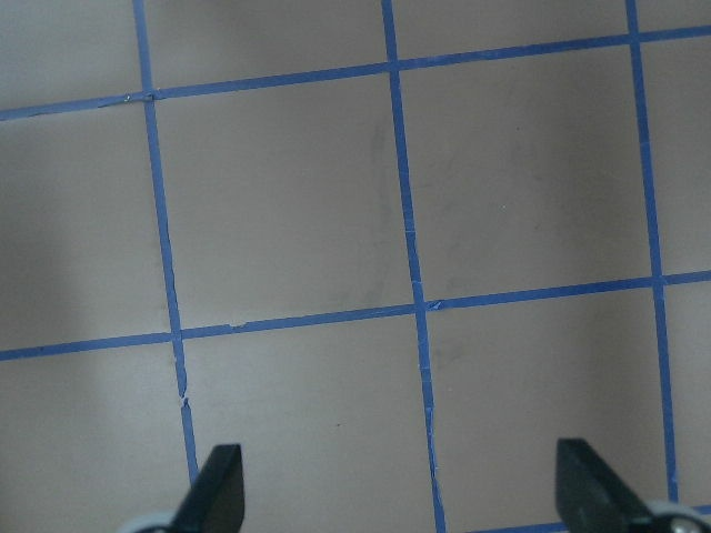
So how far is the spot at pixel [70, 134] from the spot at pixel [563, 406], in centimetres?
Roughly 55.9 cm in a straight line.
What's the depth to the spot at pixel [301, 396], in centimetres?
The camera is 51.7 cm from the spot at pixel [301, 396].
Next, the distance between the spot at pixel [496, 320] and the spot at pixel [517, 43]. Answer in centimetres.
It comes to 27.0 cm.
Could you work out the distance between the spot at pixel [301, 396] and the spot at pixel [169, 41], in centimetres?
Roughly 37.3 cm in a straight line.
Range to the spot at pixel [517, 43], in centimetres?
That's 49.9 cm.
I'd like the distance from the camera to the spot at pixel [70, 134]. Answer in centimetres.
The spot at pixel [70, 134] sits about 50.7 cm away.
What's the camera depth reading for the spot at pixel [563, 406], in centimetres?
That's 51.6 cm.
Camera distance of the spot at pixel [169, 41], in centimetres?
50.2 cm.
